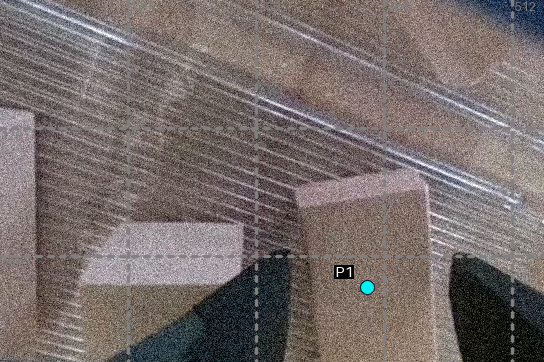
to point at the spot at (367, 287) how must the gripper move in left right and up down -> left: 0.2 cm; down: 0.2 cm
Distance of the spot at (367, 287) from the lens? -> 10.7 cm
